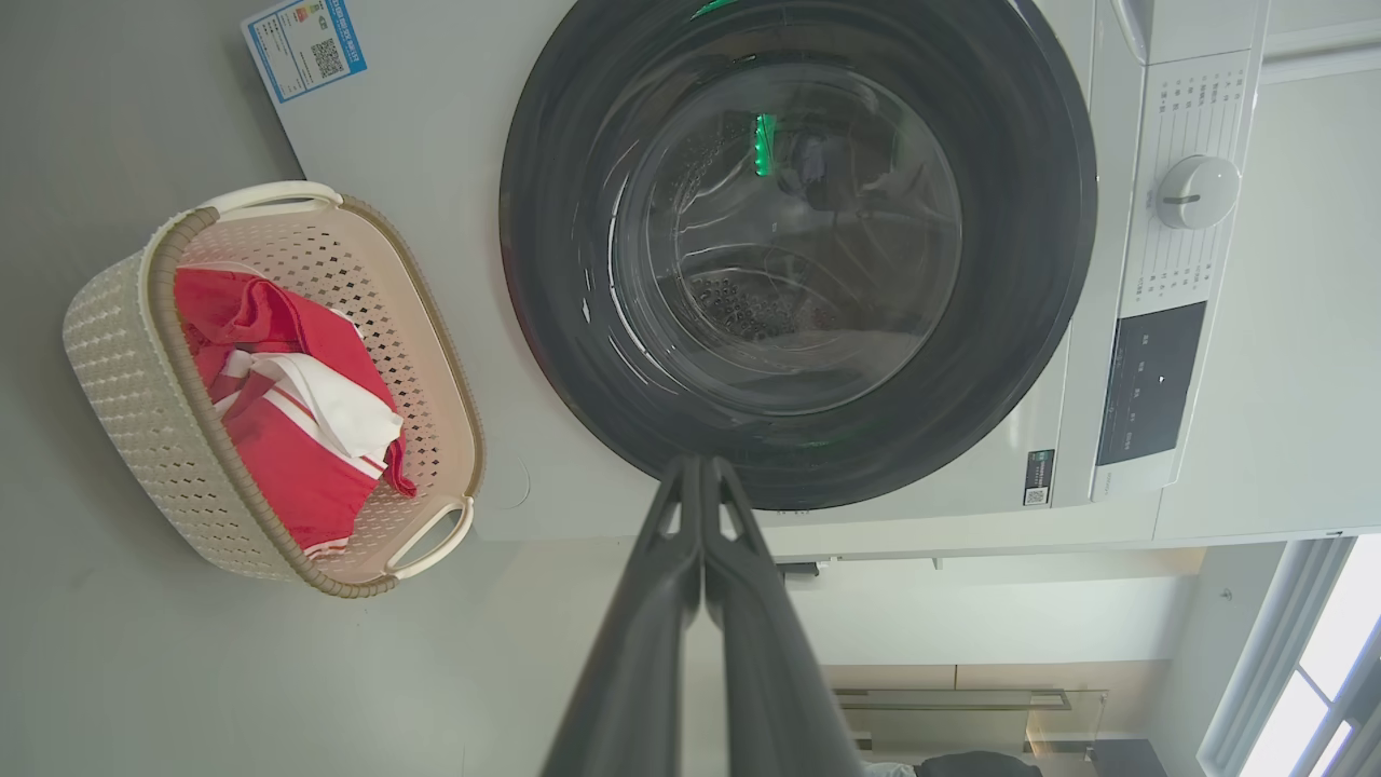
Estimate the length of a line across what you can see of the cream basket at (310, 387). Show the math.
Physical size ≈ 21.9 cm
Opposite edges: (140, 480), (438, 319)
Size in the image = √((438 − 140)² + (480 − 319)²) = 339 px
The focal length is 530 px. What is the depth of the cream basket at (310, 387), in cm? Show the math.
Distance = focal length × physical size / size in the image = 530 × 21.9 / 339 = 34.2 cm
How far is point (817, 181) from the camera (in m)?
0.404
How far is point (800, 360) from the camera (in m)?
0.464
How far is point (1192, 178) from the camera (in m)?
0.377
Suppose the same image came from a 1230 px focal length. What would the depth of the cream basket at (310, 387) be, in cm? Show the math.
Distance = focal length × physical size / size in the image = 1230 × 21.9 / 339 = 79.5 cm
